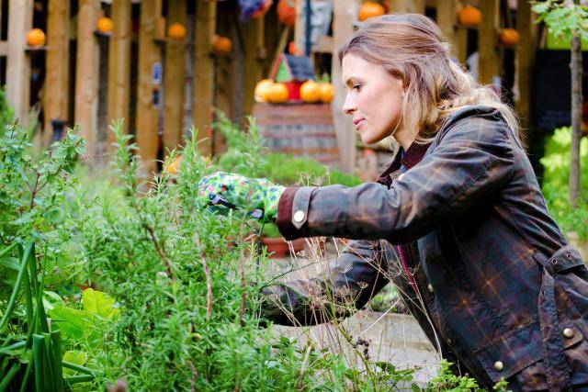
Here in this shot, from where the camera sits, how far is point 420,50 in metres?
2.03

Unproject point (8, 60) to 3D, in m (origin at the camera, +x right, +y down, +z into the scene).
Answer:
(-3.07, -1.46, 9.77)

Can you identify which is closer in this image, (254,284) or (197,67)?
(254,284)

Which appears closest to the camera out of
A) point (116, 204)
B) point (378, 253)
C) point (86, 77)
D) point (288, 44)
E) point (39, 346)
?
point (39, 346)

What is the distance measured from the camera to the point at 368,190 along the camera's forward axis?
1.67 meters

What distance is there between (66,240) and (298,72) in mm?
5901

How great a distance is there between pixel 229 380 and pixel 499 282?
2.35ft

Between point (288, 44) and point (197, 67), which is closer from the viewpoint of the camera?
point (197, 67)

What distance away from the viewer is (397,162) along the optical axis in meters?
2.21

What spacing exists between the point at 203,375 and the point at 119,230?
0.26 metres

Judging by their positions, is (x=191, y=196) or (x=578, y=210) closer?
(x=191, y=196)

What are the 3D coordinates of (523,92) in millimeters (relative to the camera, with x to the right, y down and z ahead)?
(2246, -1017, 8906)

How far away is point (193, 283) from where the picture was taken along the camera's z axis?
4.86 ft

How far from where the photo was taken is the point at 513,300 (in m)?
1.85

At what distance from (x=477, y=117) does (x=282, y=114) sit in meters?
5.51

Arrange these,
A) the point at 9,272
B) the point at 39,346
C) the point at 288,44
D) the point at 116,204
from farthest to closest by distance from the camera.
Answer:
1. the point at 288,44
2. the point at 116,204
3. the point at 9,272
4. the point at 39,346

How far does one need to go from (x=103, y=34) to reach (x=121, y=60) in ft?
1.49

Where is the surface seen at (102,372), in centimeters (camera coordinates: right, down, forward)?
(-33, 31, 158)

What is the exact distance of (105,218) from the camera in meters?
1.43

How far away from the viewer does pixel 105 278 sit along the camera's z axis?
1443 mm

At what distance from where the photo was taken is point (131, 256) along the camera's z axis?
1386 millimetres

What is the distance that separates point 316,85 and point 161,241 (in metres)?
5.96

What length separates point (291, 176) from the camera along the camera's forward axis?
605 cm
